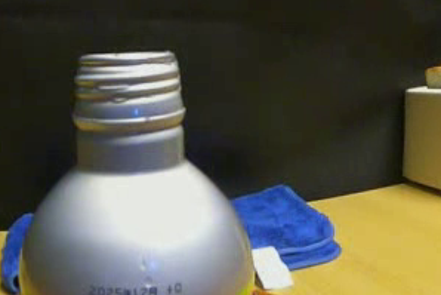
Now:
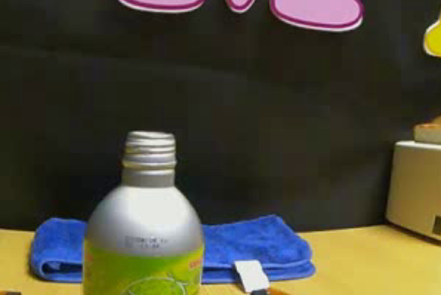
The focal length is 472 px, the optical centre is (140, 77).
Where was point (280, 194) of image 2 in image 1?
[283, 160]
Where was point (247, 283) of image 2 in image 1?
[265, 277]
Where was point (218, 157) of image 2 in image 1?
[206, 126]
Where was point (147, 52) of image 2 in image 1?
[114, 7]
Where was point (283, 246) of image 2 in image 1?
[299, 224]
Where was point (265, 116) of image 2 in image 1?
[261, 71]
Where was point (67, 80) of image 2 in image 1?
[22, 50]
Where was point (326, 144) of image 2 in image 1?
[333, 99]
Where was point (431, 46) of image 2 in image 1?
out of view
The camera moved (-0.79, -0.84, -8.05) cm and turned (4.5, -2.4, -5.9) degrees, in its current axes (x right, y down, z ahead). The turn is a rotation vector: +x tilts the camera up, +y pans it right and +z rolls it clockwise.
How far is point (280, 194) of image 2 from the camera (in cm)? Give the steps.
In image 1: (283, 160)
Lens distortion: too large to triangulate
Depth ~ 53.6 cm
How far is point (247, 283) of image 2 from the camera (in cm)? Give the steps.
In image 1: (265, 277)
Lens distortion: too large to triangulate
Depth ~ 37.5 cm
